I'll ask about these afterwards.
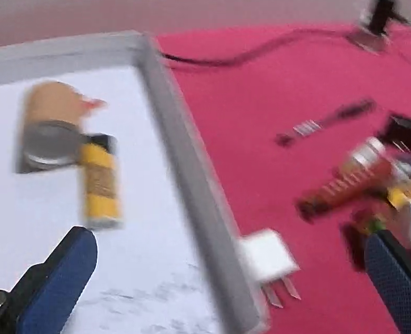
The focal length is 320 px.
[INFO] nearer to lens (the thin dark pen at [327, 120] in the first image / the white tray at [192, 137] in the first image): white tray
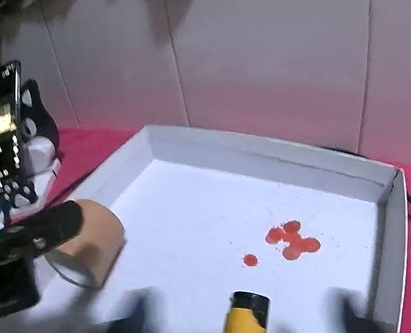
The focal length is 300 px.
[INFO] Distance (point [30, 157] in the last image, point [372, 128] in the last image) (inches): 15.2
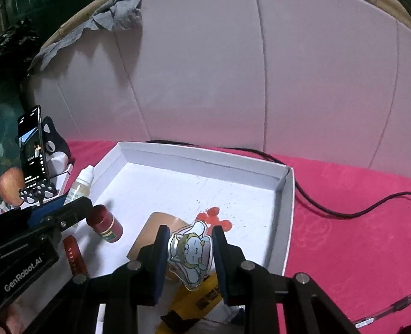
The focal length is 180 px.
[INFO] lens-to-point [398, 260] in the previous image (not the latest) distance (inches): 5.8
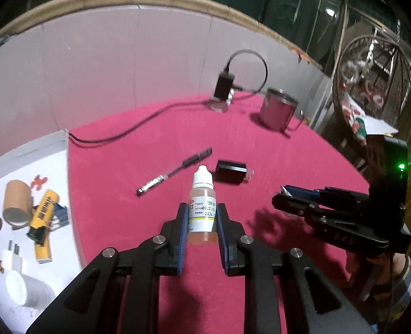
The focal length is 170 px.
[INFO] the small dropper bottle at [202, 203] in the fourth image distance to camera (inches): 4.3
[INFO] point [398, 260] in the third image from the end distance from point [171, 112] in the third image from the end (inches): 11.4
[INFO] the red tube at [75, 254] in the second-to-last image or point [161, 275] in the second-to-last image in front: point [161, 275] in the second-to-last image
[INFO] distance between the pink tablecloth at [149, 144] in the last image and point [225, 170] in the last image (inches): 5.5
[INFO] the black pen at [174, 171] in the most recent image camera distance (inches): 9.3
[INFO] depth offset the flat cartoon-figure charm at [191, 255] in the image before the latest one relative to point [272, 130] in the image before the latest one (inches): -5.6
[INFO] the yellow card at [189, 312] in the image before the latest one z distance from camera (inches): 4.2
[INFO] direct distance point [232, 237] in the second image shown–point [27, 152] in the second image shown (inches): 10.3
